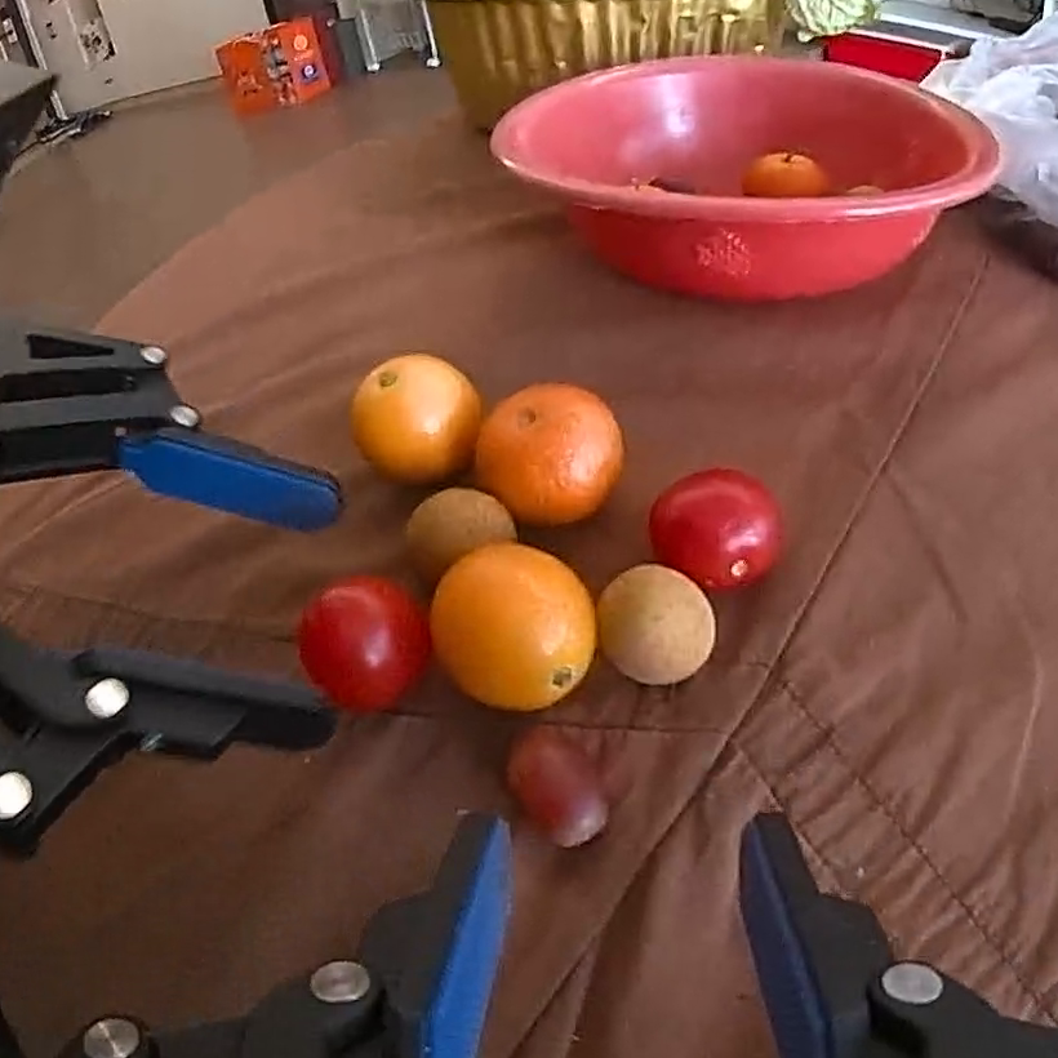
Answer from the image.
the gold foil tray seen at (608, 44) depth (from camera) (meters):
0.32
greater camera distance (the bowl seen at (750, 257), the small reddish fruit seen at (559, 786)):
bowl
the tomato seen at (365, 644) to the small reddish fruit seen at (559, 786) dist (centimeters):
5
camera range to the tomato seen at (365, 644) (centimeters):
17
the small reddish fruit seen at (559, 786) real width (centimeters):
2
